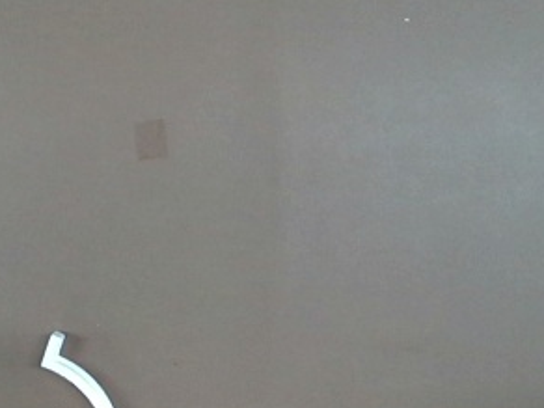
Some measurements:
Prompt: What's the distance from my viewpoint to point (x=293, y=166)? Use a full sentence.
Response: The depth of point (x=293, y=166) is 56.7 centimetres.

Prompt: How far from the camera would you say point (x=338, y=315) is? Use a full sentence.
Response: Point (x=338, y=315) lies at roughly 56.9 centimetres from the camera.

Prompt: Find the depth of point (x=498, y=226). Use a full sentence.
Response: Point (x=498, y=226) is at a depth of 58.6 centimetres.

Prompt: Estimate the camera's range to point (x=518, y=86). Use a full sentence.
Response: The z-distance from the camera to point (x=518, y=86) is 59.0 centimetres.

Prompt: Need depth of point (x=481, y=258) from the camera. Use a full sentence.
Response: The z-distance from the camera to point (x=481, y=258) is 58.4 centimetres.

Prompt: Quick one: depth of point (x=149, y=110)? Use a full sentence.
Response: The camera is separated from point (x=149, y=110) by 55.3 centimetres.

